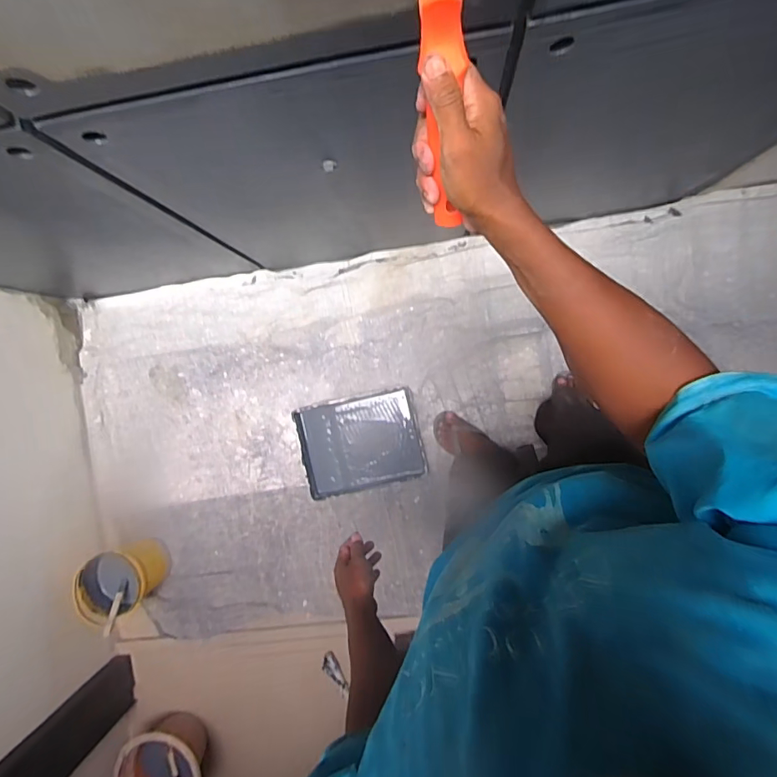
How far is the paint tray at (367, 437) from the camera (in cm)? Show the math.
Edges: (301, 458), (420, 431)
True size ≈ 35.2 cm
Apparent size = √((420 - 301)² + (458 - 431)²) = 122 px
Focal length ≈ 470 px
Distance = focal length · true size / apparent size = 470 · 35.2 / 122 = 135.6 cm
